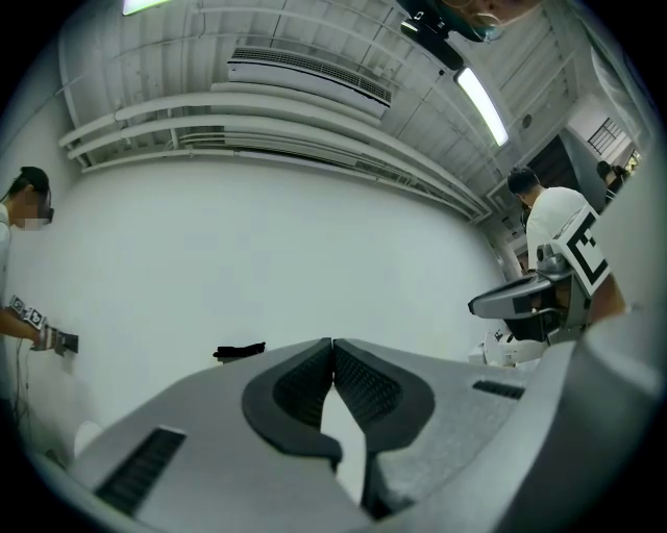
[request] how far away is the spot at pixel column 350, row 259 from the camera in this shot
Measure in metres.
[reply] 1.046 m
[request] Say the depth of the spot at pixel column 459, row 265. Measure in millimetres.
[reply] 1617 mm
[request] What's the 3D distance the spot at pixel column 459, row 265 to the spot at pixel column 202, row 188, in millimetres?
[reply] 2663 mm
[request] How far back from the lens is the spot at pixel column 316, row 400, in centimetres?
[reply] 8.2 cm
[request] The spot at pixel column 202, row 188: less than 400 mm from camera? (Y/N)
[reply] N
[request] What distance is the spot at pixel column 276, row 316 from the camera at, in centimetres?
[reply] 72.5 cm
